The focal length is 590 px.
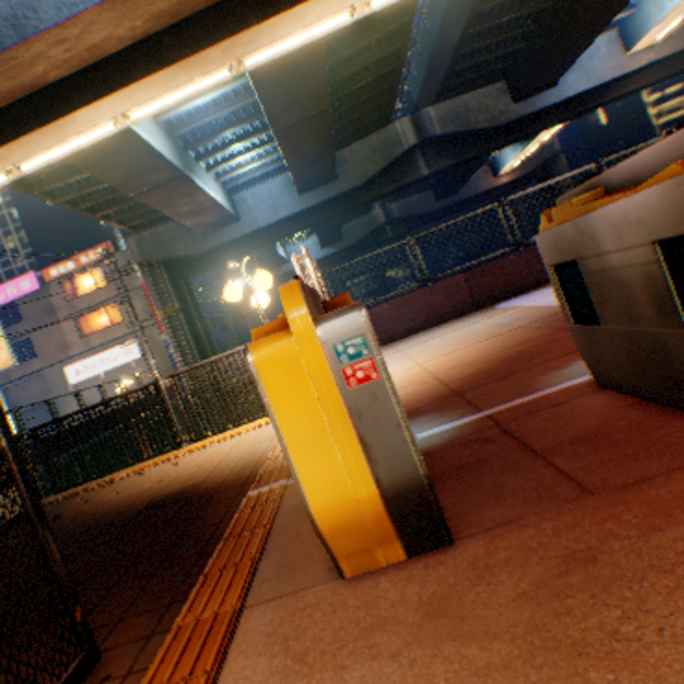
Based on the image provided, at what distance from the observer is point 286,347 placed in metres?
2.26

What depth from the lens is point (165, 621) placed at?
8.65 feet

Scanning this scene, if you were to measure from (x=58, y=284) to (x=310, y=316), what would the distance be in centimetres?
4641

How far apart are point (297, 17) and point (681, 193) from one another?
32.3 feet

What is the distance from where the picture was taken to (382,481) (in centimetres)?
228

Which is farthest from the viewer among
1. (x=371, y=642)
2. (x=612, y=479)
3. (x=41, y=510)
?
(x=612, y=479)

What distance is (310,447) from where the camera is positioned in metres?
2.28

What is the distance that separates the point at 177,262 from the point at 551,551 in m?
32.2

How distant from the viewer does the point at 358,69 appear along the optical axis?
2175cm

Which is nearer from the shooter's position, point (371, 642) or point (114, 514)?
point (371, 642)

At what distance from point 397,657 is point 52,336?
47.2 metres

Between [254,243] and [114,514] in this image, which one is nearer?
[114,514]

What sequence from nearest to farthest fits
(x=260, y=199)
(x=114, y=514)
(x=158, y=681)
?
(x=158, y=681)
(x=114, y=514)
(x=260, y=199)

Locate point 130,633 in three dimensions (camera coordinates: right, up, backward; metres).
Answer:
(-1.00, -1.37, -2.64)

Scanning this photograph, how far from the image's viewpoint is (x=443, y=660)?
1727 millimetres

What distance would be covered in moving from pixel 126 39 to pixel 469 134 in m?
23.7

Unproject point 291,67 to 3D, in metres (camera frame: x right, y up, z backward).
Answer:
(-1.43, 7.29, -15.94)

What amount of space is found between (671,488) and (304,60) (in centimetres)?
1585

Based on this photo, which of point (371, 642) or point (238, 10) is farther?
point (238, 10)

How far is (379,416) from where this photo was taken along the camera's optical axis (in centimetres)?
227

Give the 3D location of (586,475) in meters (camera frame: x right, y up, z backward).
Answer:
(1.04, -0.58, -2.71)

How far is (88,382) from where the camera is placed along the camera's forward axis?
142 feet

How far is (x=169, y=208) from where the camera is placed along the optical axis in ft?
77.8
